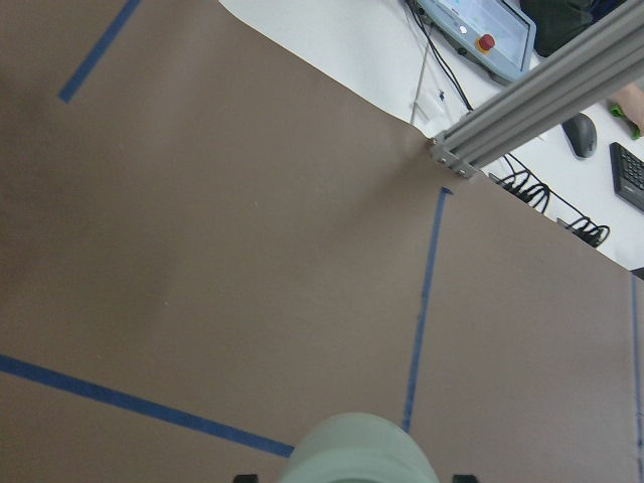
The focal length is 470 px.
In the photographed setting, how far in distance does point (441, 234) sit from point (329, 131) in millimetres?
180

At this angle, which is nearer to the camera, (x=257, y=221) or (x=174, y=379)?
(x=174, y=379)

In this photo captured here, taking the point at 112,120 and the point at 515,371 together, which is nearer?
the point at 112,120

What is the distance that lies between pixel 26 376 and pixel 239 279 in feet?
0.560

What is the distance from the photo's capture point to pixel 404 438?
165 millimetres

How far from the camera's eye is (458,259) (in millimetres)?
560

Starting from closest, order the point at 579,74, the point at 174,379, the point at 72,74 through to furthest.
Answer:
the point at 174,379 < the point at 72,74 < the point at 579,74

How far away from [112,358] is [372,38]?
2.175ft

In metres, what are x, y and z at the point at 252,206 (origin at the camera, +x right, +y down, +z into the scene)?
(-0.067, -0.035, 0.442)

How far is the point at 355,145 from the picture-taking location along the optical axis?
53.6 cm

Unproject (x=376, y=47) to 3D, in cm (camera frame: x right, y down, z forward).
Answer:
(9.1, -33.0, 78.5)

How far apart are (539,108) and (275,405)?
39.5 centimetres

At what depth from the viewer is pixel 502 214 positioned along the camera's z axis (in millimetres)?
630

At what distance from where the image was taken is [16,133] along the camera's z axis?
0.359m

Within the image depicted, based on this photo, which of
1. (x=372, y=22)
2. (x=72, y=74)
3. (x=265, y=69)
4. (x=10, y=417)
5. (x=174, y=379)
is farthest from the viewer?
(x=372, y=22)

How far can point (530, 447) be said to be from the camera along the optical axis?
522mm

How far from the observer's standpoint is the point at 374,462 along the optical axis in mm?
135

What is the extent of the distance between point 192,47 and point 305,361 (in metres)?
0.326

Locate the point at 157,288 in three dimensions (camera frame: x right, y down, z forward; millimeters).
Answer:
(-132, 35, 375)

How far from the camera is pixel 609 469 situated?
578 millimetres

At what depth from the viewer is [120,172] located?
390 mm

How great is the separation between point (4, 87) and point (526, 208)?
2.032ft
